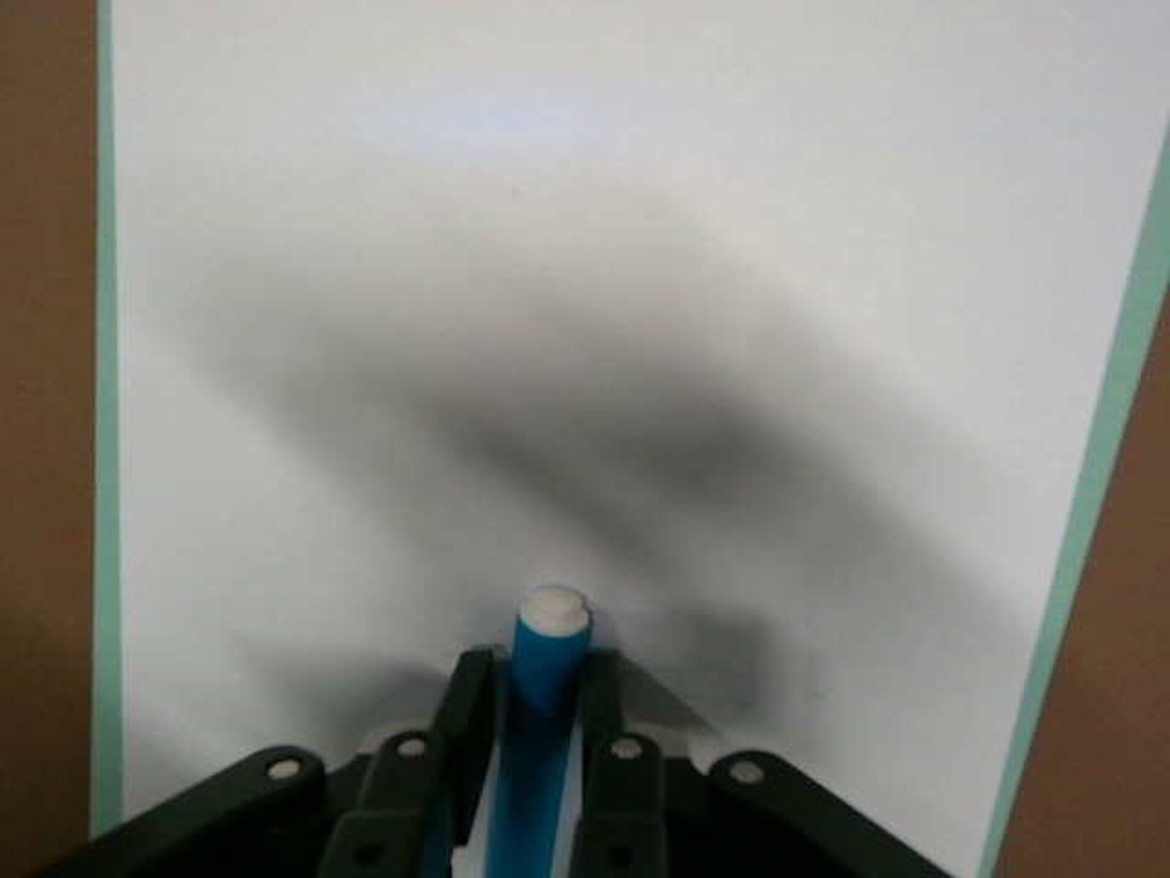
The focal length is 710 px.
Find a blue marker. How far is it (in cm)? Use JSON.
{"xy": [545, 723], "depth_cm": 15.3}
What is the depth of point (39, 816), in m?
0.183
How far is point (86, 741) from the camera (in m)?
0.178
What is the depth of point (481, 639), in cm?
16.3
